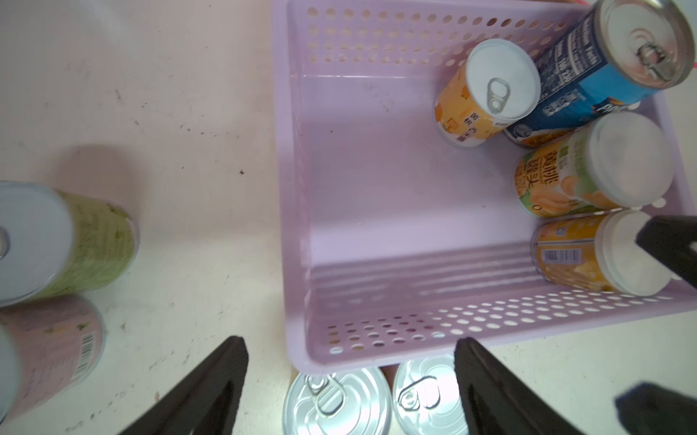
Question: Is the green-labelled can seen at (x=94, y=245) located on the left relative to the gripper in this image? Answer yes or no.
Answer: Yes.

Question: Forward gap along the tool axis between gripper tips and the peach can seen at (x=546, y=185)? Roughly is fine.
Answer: 0.16m.

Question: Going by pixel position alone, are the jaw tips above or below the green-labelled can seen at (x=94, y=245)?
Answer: Below.

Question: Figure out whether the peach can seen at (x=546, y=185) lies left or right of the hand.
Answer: Right.

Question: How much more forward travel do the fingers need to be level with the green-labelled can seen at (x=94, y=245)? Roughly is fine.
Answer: 0.08m.

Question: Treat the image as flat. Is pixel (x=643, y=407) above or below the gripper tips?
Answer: Below.

